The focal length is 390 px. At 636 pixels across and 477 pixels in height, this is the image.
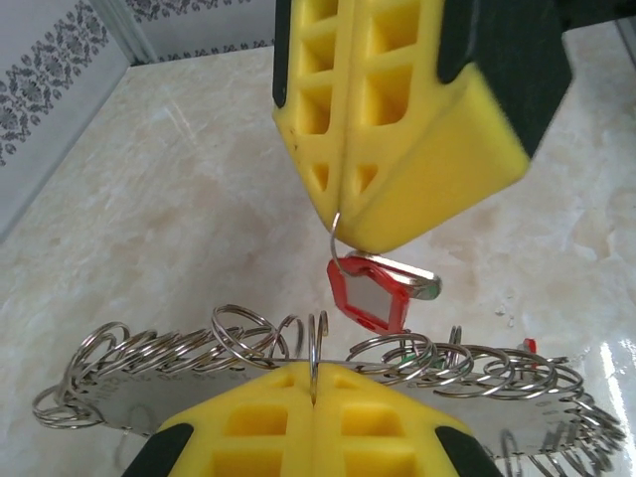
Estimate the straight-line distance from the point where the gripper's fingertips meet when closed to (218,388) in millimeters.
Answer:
25

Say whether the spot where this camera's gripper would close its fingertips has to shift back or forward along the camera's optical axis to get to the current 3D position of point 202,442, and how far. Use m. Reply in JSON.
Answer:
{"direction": "back", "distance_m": 0.034}

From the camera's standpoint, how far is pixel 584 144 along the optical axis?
35.2 centimetres

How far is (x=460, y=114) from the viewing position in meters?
0.065

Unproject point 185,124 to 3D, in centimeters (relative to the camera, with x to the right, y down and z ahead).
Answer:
(-17.2, -16.0, 53.3)

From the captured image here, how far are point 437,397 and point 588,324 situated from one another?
0.218 meters

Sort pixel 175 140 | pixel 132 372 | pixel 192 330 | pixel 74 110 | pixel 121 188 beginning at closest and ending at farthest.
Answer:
1. pixel 132 372
2. pixel 192 330
3. pixel 121 188
4. pixel 175 140
5. pixel 74 110

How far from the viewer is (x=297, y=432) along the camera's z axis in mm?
63

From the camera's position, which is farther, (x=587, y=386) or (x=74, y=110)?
(x=74, y=110)

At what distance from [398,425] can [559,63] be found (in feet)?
0.273

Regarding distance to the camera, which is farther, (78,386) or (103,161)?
(103,161)

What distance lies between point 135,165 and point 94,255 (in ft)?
0.459

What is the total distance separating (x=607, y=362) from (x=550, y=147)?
0.659 ft

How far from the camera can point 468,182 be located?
7.8 centimetres

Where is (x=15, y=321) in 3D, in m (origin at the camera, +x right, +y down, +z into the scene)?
(-0.307, 0.083, 0.400)

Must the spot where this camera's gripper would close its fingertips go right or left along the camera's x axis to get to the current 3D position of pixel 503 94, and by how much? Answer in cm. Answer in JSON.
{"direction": "right", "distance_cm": 3.3}

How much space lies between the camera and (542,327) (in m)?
0.273

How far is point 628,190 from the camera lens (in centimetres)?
31.6

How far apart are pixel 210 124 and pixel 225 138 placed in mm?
45

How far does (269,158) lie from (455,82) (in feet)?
1.309

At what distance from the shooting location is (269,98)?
20.40 inches

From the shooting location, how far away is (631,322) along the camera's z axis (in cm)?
26.0

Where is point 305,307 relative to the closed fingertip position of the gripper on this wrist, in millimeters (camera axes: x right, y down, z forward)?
(-6, 21, 233)

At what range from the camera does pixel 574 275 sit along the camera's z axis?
287mm

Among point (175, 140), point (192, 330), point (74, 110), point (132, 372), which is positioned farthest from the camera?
point (74, 110)

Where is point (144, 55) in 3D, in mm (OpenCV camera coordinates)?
(-316, -353, 733)

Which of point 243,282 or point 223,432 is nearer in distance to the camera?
point 223,432
